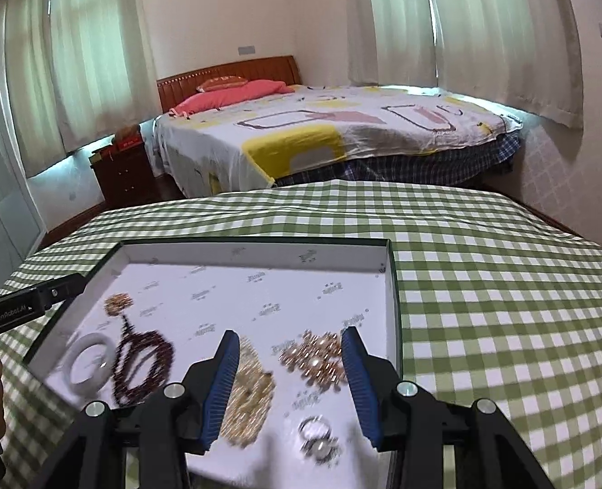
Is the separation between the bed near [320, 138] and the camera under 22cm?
no
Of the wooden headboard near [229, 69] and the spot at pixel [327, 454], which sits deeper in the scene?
I'd go with the wooden headboard near [229, 69].
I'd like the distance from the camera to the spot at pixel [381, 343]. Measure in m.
Roughly 0.190m from the viewpoint.
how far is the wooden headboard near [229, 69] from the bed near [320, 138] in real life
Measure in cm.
approx 219.9cm
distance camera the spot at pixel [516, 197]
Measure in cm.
It's roughly 119.1cm from the lens.
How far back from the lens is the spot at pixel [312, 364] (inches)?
Its depth is about 7.1in.
